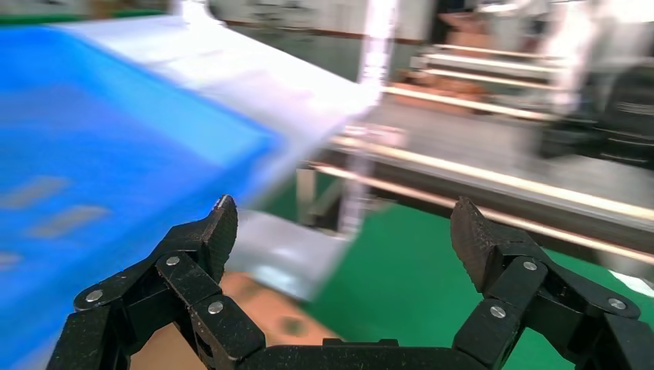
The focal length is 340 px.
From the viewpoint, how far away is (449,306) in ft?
1.864

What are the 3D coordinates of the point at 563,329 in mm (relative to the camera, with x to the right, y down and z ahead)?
(70, 42, 98)

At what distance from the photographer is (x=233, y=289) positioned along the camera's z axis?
481mm

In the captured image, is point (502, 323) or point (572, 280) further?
point (572, 280)

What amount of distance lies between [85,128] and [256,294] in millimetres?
297

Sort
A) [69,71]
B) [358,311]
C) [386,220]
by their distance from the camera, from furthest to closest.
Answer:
1. [386,220]
2. [358,311]
3. [69,71]

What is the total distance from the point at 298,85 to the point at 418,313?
45.3cm

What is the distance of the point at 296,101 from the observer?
579 mm

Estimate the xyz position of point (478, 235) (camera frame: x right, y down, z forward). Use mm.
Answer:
(59, 18, 130)

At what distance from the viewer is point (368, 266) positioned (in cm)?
63.7

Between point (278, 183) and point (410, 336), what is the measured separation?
12.96 inches

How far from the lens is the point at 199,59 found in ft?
2.082

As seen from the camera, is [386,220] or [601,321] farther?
[386,220]

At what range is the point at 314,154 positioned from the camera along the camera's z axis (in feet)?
1.476

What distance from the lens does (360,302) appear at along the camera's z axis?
0.568m

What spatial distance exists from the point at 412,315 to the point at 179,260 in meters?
0.518

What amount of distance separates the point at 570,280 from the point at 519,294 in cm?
2.3

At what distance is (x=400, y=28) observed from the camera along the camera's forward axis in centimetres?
441.4

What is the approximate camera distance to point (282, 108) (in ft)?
1.816

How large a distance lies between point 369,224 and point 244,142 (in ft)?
1.456

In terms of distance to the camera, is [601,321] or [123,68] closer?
[601,321]

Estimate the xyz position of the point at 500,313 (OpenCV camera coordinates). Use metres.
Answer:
(0.043, 0.031, 0.083)

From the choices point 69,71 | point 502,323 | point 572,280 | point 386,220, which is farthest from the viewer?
point 386,220
